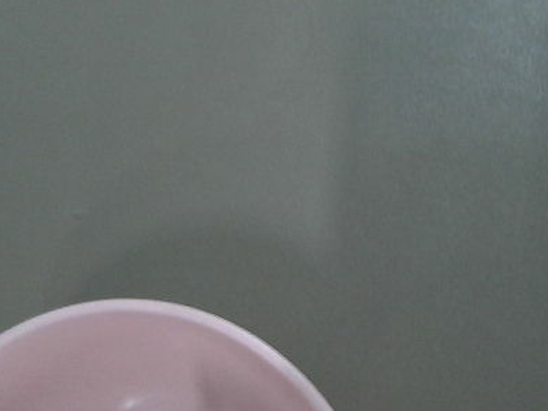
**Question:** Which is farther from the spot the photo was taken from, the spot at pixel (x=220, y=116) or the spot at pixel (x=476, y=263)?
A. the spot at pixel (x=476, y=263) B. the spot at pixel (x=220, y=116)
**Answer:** B

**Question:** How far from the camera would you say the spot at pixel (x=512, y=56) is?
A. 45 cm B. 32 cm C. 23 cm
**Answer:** C

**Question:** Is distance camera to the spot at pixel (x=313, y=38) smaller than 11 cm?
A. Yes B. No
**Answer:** B

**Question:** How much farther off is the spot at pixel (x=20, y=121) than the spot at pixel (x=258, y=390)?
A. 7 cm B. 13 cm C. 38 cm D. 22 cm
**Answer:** A

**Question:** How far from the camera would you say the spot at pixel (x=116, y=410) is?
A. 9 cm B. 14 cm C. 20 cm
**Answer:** C

